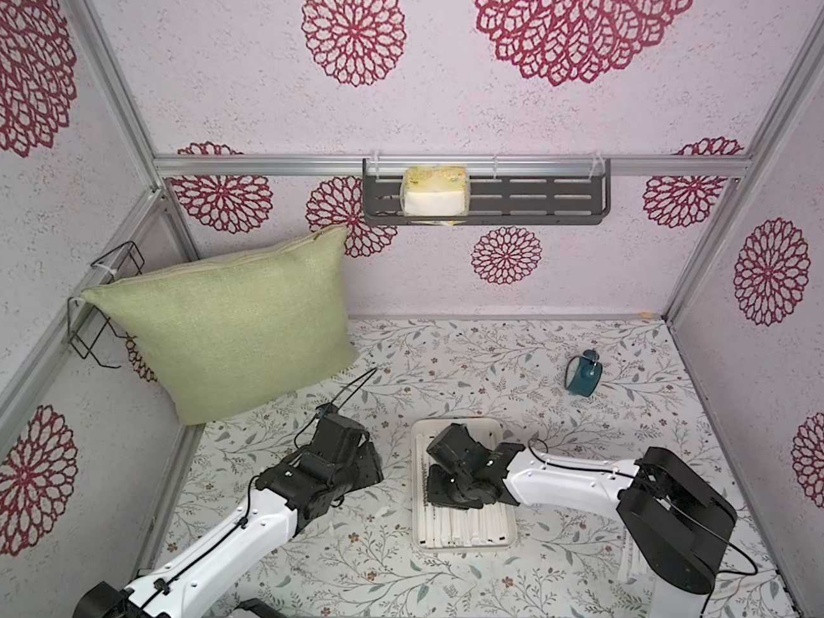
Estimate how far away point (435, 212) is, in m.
0.922
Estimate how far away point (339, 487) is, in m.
0.679
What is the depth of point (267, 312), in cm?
82.5
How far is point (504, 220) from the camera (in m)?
0.949
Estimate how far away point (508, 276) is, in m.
1.210
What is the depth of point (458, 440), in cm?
72.0
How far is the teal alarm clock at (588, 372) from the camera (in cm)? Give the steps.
Real span ≈ 10.3 cm
Edges: (581, 394), (594, 349)
Span in the image = √((594 − 581)² + (394 − 349)²) = 47 px
Focal length ≈ 480 px
Depth = focal length × real span ÷ span in the image = 480 × 10.3 ÷ 47 = 105.2 cm
